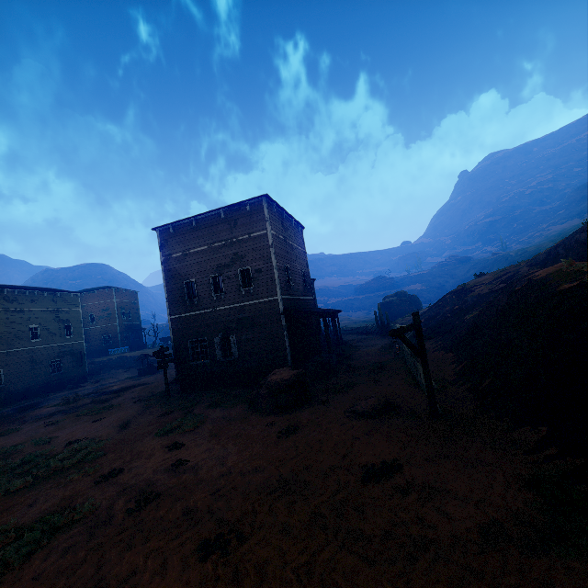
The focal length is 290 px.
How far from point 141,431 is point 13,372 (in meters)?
26.1

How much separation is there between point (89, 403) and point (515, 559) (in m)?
25.1

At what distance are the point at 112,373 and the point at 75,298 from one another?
1135 centimetres

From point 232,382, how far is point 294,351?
4301 millimetres

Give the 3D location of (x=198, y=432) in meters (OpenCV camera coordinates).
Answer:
(-3.60, 5.23, 11.12)

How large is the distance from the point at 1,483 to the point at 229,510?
8916 millimetres

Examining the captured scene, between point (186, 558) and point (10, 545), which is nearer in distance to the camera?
point (186, 558)

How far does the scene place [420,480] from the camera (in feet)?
18.9

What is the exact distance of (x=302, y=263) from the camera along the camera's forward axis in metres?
23.3

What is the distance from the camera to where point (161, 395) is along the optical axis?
18.7m

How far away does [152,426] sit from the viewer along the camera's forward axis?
12.8 m

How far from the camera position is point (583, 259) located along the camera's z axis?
1881 cm

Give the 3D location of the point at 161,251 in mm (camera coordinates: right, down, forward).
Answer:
(-8940, -2877, 19797)

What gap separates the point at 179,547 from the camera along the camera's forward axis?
529cm

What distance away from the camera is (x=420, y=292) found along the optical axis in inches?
3061

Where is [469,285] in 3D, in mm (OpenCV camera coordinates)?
(16427, -819, 27594)

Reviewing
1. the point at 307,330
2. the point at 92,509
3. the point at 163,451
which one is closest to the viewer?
the point at 92,509

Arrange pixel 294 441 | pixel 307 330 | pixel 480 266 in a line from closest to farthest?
1. pixel 294 441
2. pixel 307 330
3. pixel 480 266

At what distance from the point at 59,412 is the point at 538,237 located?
99.9m

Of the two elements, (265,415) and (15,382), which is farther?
(15,382)

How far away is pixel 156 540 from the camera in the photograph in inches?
218

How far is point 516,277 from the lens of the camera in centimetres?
2295

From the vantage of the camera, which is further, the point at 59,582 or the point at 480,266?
the point at 480,266
